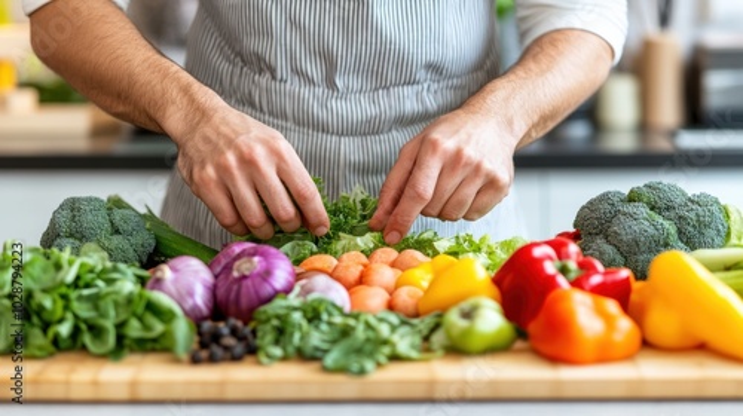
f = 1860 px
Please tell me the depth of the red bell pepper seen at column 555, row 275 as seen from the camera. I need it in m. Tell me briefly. 1.47 m.
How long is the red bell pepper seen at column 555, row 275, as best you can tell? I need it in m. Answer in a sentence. I make the red bell pepper seen at column 555, row 275 about 0.11 m.
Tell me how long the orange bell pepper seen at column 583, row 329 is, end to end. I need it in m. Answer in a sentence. I'd put the orange bell pepper seen at column 583, row 329 at 0.08 m.
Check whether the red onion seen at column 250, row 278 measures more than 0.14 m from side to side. No
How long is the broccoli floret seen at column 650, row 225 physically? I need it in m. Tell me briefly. 0.14 m or so.
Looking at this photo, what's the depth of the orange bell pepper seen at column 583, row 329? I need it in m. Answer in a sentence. It's roughly 1.39 m from the lens.
